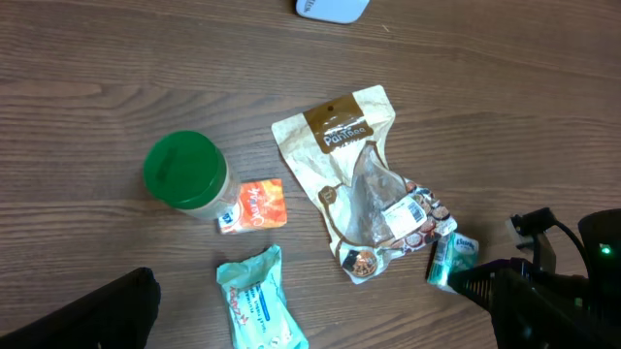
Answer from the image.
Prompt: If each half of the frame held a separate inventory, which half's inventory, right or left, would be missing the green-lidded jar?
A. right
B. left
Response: A

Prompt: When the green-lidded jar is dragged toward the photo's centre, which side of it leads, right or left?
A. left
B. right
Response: B

